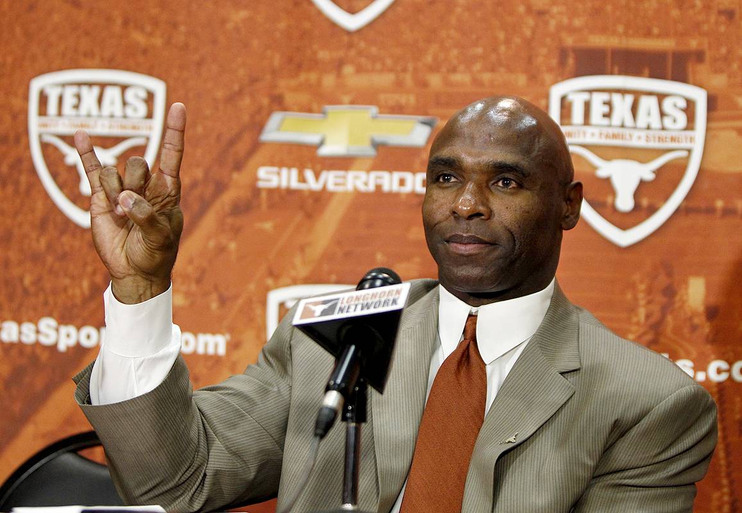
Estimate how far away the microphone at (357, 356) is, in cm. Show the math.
Edge pixels: (390, 269), (319, 438)
True size across the line of sight ~ 19.2 cm
Size in the image = sqrt((390 - 319)**2 + (438 - 269)**2) = 183 px
Focal length ~ 4300 px
Depth = focal length * true size / size in the image = 4300 * 19.2 / 183 = 451.1 cm
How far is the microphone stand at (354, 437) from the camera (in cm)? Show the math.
Edge pixels: (358, 382), (354, 511)
True size across the line of sight ~ 13.5 cm
Size in the image = sqrt((358 - 354)**2 + (511 - 382)**2) = 129 px
Depth = focal length * true size / size in the image = 4300 * 13.5 / 129 = 450.0 cm
